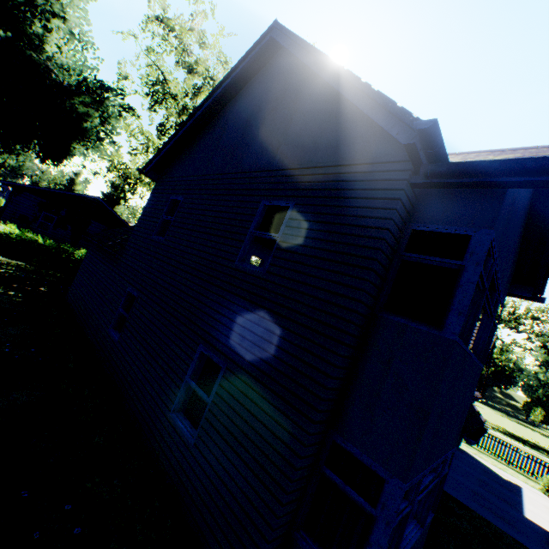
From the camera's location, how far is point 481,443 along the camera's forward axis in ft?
63.8

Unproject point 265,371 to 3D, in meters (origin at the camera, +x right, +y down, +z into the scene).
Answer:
(-0.15, 1.64, 4.67)

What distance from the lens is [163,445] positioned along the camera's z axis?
5664 mm

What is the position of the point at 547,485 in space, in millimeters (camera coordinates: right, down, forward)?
(15116, 11699, 15188)

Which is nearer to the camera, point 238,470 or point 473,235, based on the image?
point 473,235

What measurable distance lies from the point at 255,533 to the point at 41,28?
38674mm

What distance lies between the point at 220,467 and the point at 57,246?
2231 cm

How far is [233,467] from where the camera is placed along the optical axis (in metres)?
4.43

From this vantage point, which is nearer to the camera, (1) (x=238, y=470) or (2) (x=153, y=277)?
(1) (x=238, y=470)

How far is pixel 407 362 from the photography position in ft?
12.6

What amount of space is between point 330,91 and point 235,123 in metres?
3.53

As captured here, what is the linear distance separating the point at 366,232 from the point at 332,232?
0.63m

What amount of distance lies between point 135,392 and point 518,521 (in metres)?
14.4

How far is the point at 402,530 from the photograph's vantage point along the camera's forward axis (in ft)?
13.2

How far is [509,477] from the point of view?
15547 mm

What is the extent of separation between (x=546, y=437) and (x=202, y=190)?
78689 mm

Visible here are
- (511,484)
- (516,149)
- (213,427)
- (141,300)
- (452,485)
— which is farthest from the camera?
(511,484)

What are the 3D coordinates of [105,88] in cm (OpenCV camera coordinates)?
(-1489, -1641, 2425)

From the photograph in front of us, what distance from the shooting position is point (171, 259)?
322 inches

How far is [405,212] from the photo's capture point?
4.39 meters

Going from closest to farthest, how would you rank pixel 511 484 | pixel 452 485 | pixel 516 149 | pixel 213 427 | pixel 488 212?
pixel 488 212 < pixel 213 427 < pixel 516 149 < pixel 452 485 < pixel 511 484

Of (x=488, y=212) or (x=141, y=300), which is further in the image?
(x=141, y=300)

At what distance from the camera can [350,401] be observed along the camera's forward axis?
4.16 m
